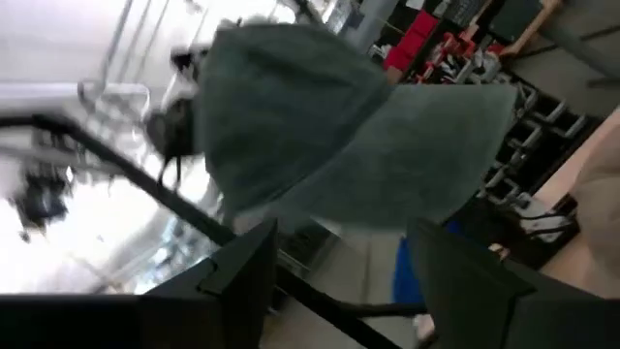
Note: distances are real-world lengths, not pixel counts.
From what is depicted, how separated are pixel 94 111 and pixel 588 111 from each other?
3672 millimetres

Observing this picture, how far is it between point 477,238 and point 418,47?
1.765 meters

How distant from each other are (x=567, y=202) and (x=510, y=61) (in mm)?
1684

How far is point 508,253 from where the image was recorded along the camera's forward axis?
60.8 centimetres

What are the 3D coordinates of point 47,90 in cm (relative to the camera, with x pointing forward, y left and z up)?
(206.1, 175.5, 57.4)

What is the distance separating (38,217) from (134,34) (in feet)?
5.404

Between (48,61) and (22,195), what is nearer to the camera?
(48,61)

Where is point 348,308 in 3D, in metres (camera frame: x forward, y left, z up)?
(0.693, -0.082, -0.293)

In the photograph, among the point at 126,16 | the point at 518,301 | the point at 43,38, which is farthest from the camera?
the point at 126,16

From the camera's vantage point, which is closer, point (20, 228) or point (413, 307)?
point (413, 307)

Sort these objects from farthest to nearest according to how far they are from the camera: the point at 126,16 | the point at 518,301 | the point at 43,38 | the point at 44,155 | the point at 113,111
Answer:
the point at 113,111
the point at 126,16
the point at 43,38
the point at 44,155
the point at 518,301

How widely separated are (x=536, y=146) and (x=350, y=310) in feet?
6.205

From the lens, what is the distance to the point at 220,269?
6.8 centimetres

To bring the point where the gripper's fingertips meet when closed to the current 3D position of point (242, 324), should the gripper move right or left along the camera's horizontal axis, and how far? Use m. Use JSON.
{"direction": "left", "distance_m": 0.026}

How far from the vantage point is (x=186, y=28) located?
294.5 cm

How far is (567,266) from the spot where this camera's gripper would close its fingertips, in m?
0.617

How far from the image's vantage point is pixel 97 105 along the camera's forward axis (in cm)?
253.0

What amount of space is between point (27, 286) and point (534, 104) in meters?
4.443

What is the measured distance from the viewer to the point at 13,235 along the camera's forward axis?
2592mm

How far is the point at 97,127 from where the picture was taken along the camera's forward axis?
2.649 m

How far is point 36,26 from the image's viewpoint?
184.9cm

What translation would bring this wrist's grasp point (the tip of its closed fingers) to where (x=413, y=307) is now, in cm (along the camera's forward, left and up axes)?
(55.6, -20.7, -26.1)

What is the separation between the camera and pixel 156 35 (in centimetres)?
269.0

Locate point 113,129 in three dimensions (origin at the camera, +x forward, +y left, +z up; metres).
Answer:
(2.836, 1.805, 0.434)

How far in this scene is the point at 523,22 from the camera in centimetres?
181.8

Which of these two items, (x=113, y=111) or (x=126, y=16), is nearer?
(x=126, y=16)

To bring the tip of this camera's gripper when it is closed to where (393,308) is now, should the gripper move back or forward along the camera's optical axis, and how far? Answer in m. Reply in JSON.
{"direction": "forward", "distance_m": 0.563}
